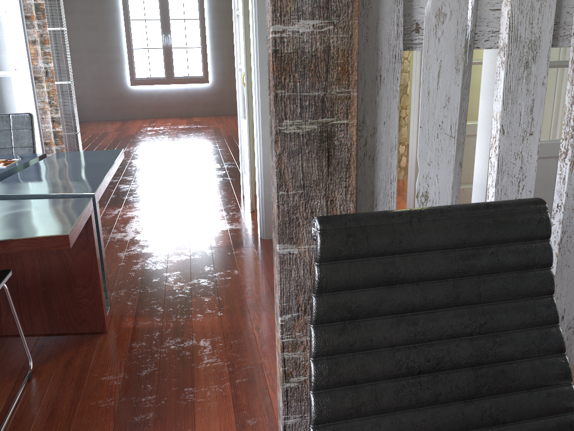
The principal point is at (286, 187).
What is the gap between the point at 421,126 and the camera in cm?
113

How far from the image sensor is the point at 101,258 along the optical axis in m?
2.42

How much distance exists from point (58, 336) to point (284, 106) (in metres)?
1.93

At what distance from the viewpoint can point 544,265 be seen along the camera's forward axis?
0.87m

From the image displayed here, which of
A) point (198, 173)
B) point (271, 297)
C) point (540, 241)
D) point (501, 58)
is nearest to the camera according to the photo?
point (540, 241)

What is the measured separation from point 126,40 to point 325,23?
32.1ft

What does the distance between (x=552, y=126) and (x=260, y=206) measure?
7.82 ft

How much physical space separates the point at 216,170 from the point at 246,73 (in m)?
1.98

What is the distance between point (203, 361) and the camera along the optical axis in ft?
7.03

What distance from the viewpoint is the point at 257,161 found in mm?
3399

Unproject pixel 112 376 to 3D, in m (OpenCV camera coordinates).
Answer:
(-0.72, 0.78, 2.05)

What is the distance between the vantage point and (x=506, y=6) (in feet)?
3.62

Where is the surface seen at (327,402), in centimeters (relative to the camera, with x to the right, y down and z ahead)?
(6, 34, 79)

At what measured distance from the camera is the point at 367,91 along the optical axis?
1080mm

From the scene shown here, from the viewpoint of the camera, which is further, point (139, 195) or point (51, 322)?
point (139, 195)

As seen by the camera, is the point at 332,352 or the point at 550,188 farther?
the point at 550,188

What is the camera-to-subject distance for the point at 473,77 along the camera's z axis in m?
5.76

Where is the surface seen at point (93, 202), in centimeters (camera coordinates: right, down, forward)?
(-91, 7, 235)

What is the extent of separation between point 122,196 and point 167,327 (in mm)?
2528

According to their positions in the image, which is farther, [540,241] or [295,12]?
[295,12]

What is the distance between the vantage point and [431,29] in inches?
42.4

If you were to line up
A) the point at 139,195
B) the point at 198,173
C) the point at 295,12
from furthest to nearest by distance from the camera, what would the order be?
the point at 198,173, the point at 139,195, the point at 295,12

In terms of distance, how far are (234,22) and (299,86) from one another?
348cm
